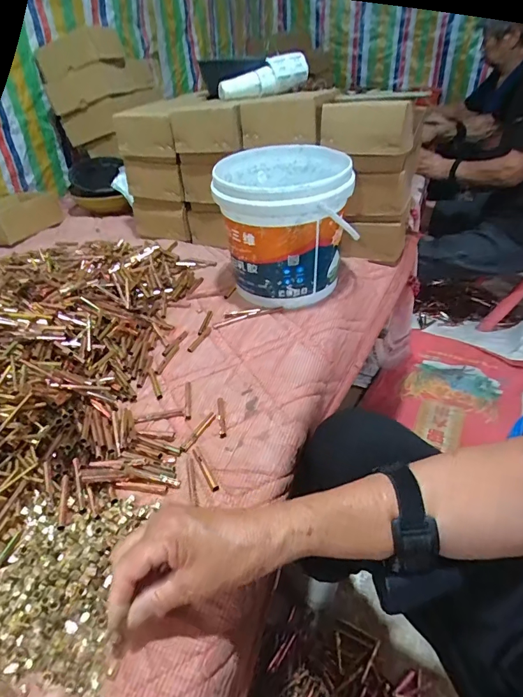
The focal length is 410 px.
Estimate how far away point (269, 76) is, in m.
0.758
